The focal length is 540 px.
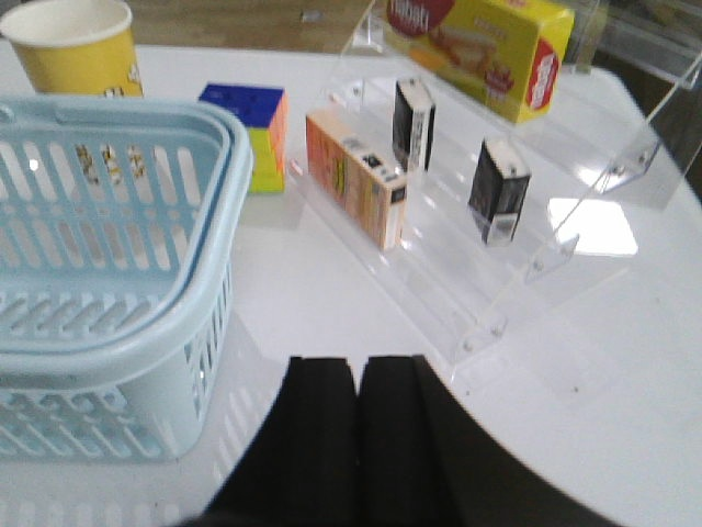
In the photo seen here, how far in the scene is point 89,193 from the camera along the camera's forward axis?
428mm

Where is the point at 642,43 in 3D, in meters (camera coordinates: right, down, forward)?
(0.211, -0.148, 0.389)

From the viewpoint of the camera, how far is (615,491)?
1.262 feet

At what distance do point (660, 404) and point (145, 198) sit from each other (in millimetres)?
443

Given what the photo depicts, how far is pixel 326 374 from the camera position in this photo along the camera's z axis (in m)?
0.104

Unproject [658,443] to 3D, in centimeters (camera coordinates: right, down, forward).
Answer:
(23.5, 14.5, 41.1)

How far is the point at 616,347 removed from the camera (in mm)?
472

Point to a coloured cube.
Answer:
[253,131]

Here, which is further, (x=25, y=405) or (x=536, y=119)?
(x=536, y=119)

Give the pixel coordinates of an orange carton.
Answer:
(357,177)

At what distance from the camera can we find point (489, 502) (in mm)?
67

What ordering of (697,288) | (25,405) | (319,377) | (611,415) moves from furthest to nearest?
1. (697,288)
2. (611,415)
3. (25,405)
4. (319,377)

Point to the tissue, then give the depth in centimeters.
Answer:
(499, 190), 40.4 centimeters

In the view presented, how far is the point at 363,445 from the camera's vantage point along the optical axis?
0.286ft

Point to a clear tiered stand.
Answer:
(527,265)

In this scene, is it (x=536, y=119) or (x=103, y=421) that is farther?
(x=536, y=119)

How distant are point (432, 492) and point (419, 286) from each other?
1.455 feet

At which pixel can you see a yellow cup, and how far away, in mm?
(80,45), 486 mm

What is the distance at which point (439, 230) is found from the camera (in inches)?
22.51

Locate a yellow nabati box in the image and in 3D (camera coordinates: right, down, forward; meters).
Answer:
(494, 45), at (0.117, -0.163, 0.434)

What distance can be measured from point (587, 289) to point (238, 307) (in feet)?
1.081

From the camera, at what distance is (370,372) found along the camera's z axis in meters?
0.106

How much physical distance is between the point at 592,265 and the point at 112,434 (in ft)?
1.482
